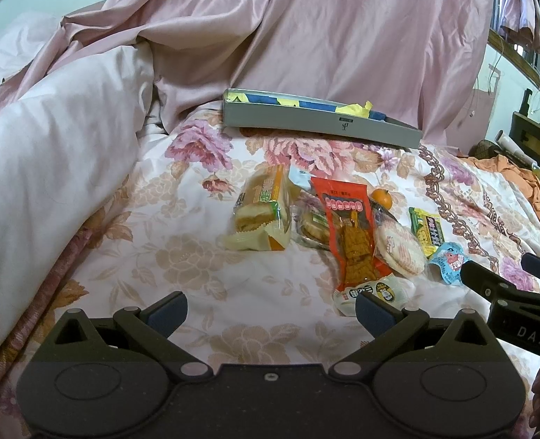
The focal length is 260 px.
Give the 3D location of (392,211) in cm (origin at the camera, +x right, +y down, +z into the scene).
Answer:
(18.7, -1.3, 36.9)

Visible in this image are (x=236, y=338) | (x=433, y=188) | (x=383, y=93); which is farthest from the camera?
(x=383, y=93)

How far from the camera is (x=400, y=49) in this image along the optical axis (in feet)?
1.832

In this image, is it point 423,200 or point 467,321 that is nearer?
point 467,321

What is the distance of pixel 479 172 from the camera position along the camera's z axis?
0.581 metres

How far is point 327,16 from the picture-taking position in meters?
0.525

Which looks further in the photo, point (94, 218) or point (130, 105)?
point (130, 105)

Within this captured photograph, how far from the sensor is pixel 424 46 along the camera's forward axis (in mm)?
597

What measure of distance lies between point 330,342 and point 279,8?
0.634 metres

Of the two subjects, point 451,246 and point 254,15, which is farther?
point 254,15

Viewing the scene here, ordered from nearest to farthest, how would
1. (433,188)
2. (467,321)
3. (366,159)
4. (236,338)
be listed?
(467,321) < (236,338) < (366,159) < (433,188)

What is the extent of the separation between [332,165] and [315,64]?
36.4 cm

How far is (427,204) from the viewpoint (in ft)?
1.322

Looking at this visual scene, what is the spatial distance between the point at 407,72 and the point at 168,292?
83.6 cm

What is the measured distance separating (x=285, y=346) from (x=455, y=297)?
7.89 inches

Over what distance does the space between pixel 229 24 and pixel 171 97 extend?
6.84 inches

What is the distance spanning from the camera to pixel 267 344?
0.182 m

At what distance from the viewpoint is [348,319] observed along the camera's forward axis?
0.212 metres

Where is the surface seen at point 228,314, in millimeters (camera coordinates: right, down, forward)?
(-33, 77, 199)

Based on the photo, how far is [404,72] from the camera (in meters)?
0.619

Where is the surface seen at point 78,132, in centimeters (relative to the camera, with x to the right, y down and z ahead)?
(-18.9, -8.8, 19.7)

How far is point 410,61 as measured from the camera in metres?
0.600

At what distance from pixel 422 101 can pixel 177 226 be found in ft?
2.758
